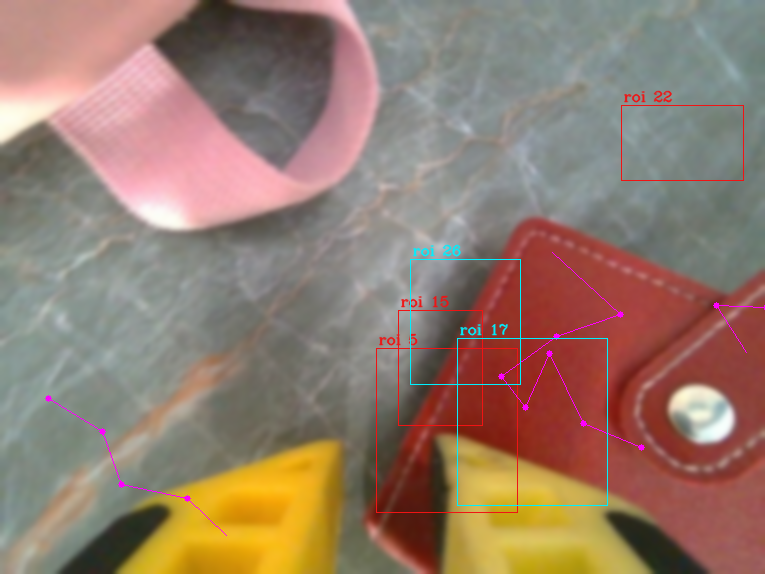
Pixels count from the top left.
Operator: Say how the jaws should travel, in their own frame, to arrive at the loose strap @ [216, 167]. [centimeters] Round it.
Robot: 3 cm left, 6 cm up, 1 cm forward.
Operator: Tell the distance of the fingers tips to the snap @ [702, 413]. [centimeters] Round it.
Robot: Approximately 6 cm.
